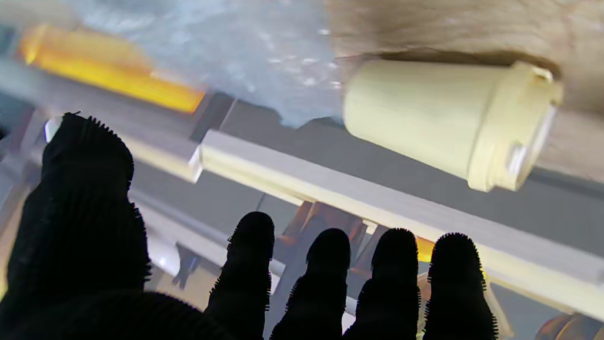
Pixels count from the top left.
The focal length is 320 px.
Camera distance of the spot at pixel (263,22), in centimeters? 30.7cm.
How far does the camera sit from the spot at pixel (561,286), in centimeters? 34.9cm.
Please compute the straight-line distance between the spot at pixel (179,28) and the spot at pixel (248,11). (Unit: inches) 5.6in.
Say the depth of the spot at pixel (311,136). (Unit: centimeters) 51.7cm.
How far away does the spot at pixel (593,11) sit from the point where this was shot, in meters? 0.169m.
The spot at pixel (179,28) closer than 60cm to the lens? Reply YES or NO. YES.
